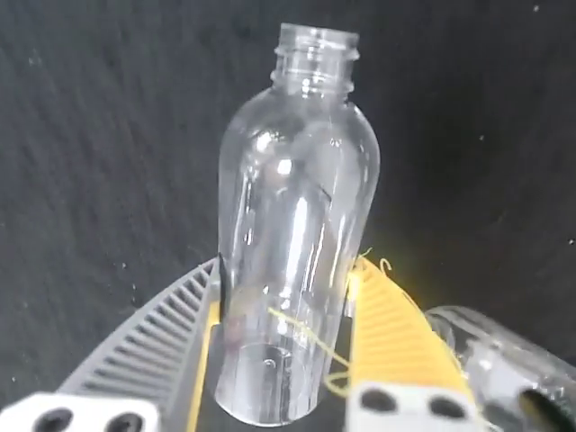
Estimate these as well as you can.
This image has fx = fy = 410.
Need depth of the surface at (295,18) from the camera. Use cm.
Approximately 10.2 cm.
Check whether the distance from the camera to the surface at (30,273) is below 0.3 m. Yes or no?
Yes.
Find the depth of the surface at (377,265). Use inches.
5.8 in.
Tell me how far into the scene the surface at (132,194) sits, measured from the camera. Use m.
The depth is 0.127 m.
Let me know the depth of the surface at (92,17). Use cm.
I'd estimate 10.0 cm.
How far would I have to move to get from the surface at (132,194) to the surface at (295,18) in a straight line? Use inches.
Around 2.8 in, point to point.
